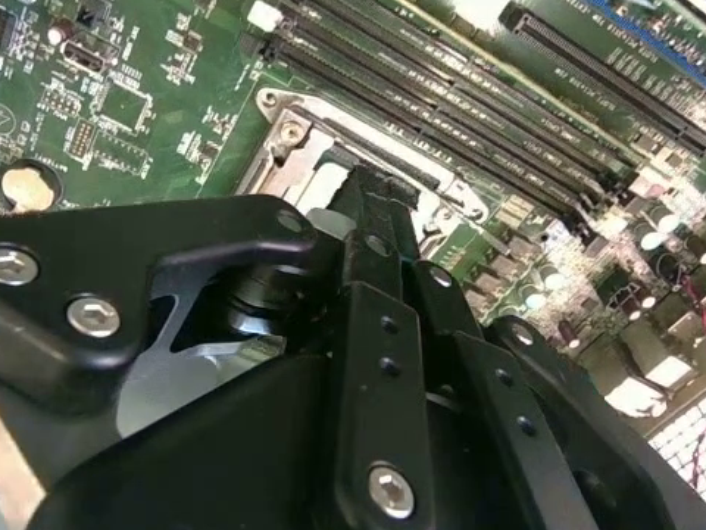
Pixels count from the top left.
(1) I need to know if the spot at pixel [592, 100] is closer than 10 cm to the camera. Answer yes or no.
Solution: No
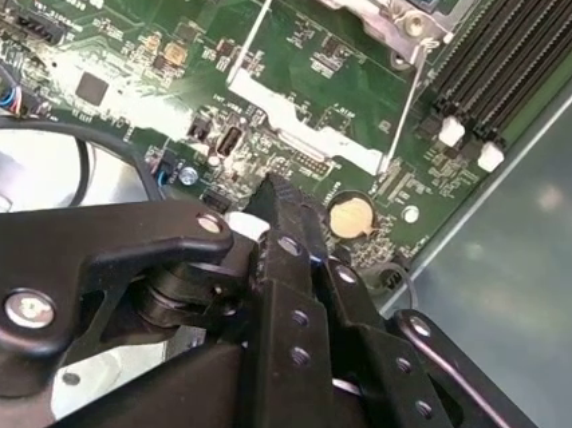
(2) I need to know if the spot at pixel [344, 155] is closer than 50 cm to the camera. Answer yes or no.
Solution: Yes
